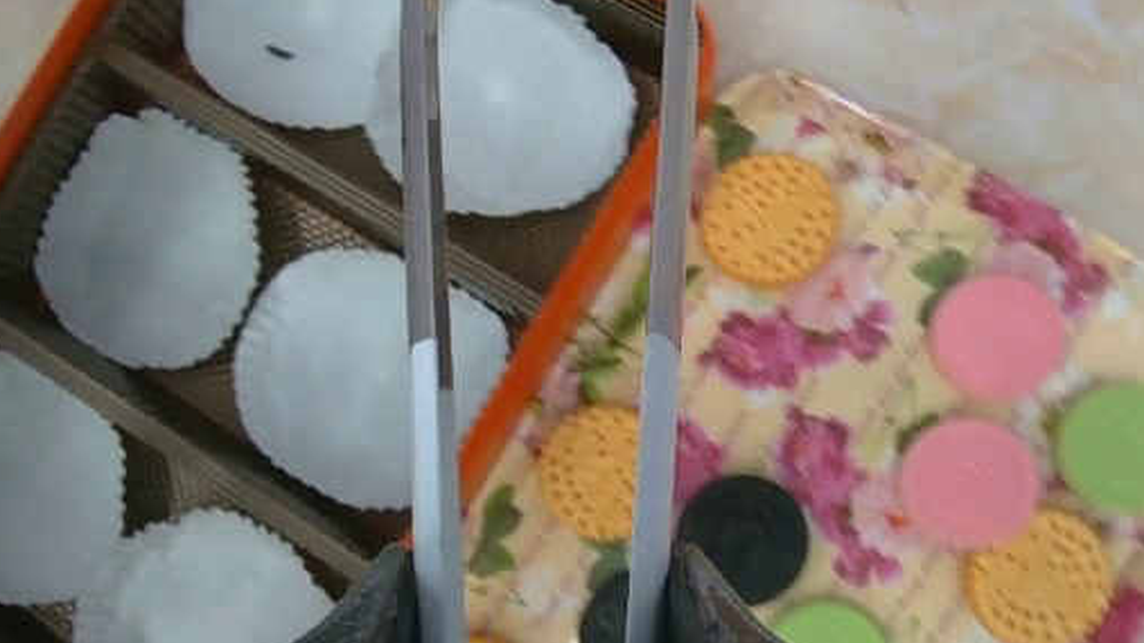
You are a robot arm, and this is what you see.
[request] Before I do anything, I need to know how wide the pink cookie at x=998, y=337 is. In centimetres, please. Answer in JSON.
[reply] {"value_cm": 4.4}
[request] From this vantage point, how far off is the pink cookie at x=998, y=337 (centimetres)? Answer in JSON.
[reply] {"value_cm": 33.6}
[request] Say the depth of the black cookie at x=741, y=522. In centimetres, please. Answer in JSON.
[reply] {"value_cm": 33.5}
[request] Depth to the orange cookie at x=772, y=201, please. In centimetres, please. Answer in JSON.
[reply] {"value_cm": 34.3}
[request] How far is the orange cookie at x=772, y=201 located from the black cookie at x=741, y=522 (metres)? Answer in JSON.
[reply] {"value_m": 0.113}
